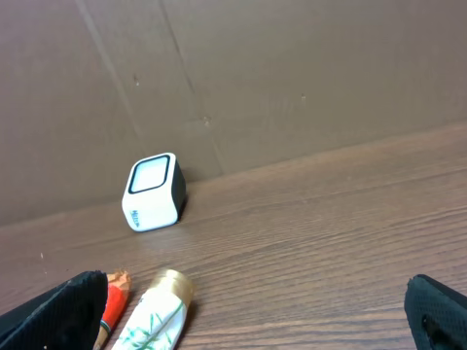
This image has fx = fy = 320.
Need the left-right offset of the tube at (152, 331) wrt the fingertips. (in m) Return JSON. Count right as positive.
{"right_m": -0.094}
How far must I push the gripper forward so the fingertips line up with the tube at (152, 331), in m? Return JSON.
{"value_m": 0.126}
